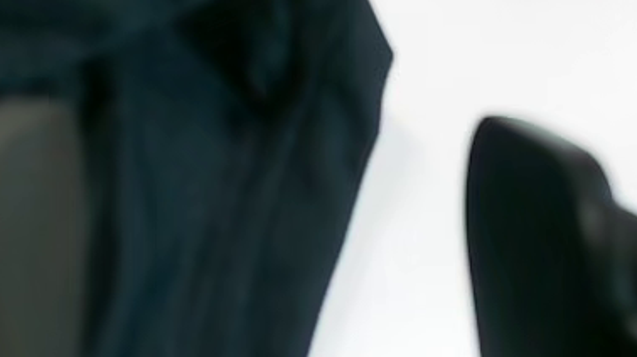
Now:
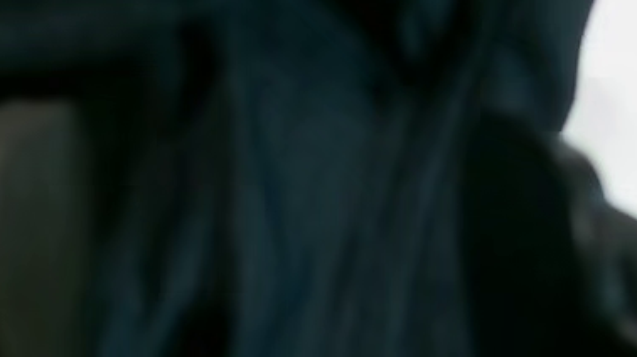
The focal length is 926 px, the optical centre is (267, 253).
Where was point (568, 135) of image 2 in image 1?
[373, 163]
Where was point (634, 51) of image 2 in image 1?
[425, 102]
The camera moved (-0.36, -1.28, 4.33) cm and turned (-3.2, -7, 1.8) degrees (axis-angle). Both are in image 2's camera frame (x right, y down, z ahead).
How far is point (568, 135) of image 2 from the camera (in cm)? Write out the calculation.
Same point in image 1: (373, 163)
Lens distortion: small
With the camera's turn undone = (373, 163) rotated by (3.2, 7, -1.8) degrees = (487, 103)
Disparity in x = 487 - 568 = -81 px
Pixels from centre = 487 - 267 = 220 px
Depth = (focal length * move right - pixels from centre * move ahead) / disparity = (926 * (-0.36) - 220 * 4.33) / (-81) = (-333.36 - 952.6) / (-81) = -1285.96 / (-81) = 15.9 cm
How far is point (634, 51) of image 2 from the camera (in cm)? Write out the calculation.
Same point in image 1: (425, 102)
Lens distortion: small
With the camera's turn undone = (425, 102) rotated by (3.2, 7, -1.8) degrees = (541, 36)
Disparity in x = 541 - 634 = -93 px
Pixels from centre = 541 - 267 = 274 px
Depth = (focal length * move right - pixels from centre * move ahead) / disparity = (926 * (-0.36) - 274 * 4.33) / (-93) = (-333.36 - 1186.42) / (-93) = -1519.78 / (-93) = 16.3 cm
